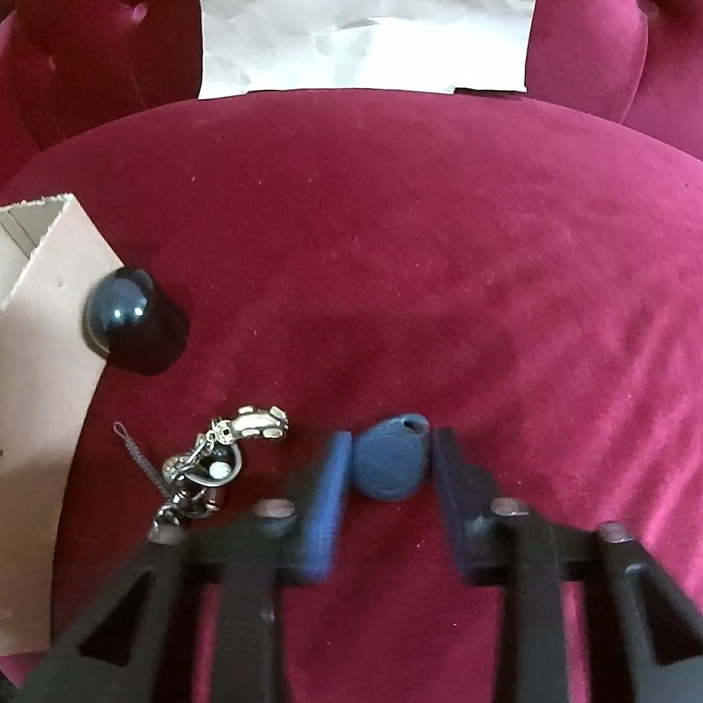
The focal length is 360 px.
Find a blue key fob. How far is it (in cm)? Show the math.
Position in the image: (390, 453)
Edge pixels: (388, 501), (391, 418)
Span in pixels = √((391 − 388)² + (501 − 418)²) = 83 px
Real span ≈ 2.8 cm
Depth = focal length × real span / span in pixels = 360 × 2.8 / 83 = 12.1 cm
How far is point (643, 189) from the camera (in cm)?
19.7
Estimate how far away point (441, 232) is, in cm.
17.0
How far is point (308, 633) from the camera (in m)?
0.096
